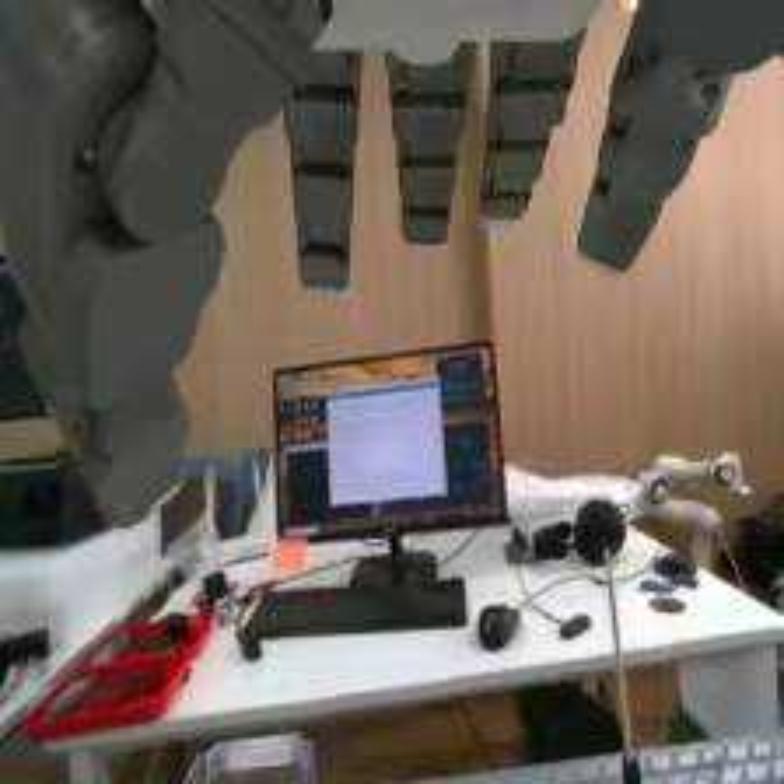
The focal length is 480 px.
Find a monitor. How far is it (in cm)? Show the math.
Location: (390, 446)
Endpoints: (277, 462), (497, 444)
Apparent span = √((497 - 277)² + (462 - 444)²) = 221 px
Physical span ≈ 51.2 cm
Depth = focal length · physical span / apparent span = 480 · 51.2 / 221 = 111.2 cm
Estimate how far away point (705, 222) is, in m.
2.705
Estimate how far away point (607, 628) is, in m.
0.811
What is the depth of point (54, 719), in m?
0.707
